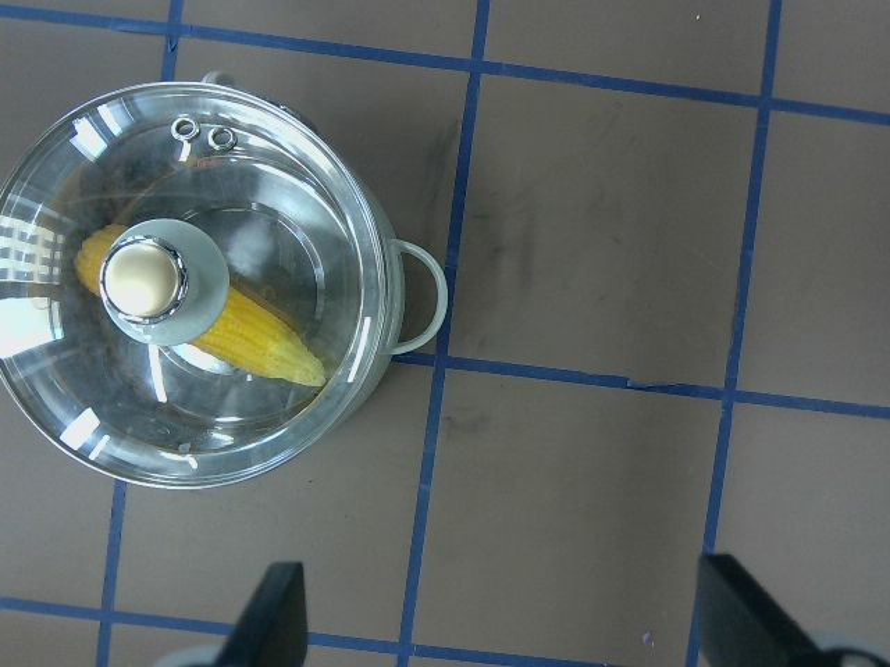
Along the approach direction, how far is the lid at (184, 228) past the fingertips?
Roughly 196 millimeters.
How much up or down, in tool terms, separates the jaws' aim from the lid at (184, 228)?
Up 97 millimeters.
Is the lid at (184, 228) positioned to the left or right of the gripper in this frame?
Left.
